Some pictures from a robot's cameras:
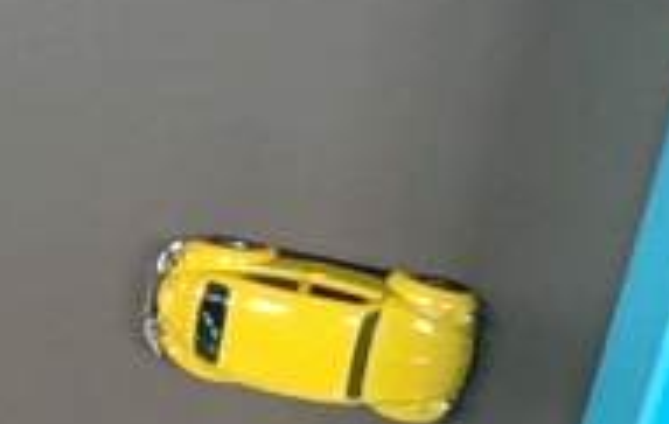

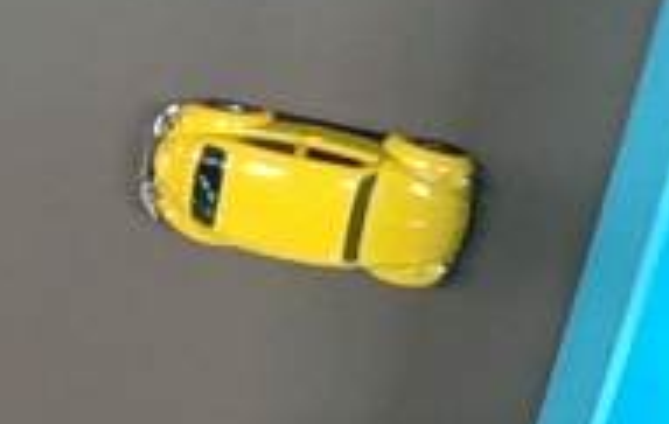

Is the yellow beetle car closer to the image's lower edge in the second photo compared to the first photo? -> no
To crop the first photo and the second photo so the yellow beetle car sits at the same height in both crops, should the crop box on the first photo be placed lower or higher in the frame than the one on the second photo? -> lower
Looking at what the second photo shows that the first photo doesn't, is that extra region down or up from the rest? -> down
